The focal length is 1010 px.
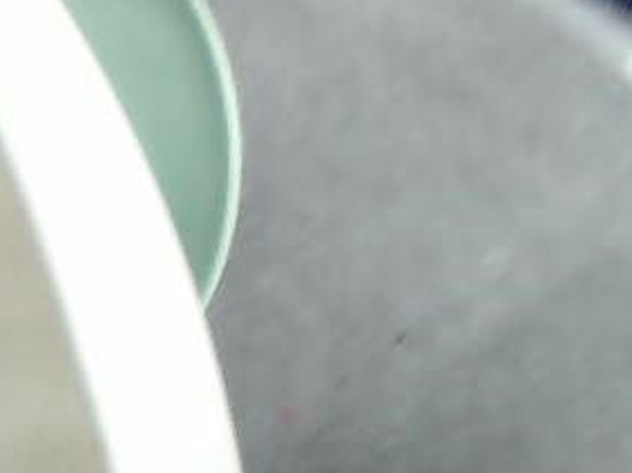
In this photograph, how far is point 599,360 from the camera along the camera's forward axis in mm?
595

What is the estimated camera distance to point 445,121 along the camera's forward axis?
0.705 m

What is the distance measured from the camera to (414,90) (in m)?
0.717

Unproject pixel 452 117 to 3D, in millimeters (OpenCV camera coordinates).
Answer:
(92, -81, 712)

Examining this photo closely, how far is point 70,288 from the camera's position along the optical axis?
0.074 metres

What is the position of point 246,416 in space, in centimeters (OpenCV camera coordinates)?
(-3.2, 8.5, 47.2)

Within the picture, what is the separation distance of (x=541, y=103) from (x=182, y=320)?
0.713m

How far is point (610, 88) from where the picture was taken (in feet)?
2.680

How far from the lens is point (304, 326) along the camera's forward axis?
0.526 meters

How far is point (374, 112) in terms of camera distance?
68.0cm

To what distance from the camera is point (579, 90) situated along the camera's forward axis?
2.622ft

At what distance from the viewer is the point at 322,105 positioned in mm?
665

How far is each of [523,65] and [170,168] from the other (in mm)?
480

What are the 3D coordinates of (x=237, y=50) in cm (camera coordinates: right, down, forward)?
(-5.1, -12.1, 67.1)

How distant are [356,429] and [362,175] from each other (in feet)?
0.629

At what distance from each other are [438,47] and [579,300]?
9.31 inches

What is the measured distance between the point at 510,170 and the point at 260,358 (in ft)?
0.880
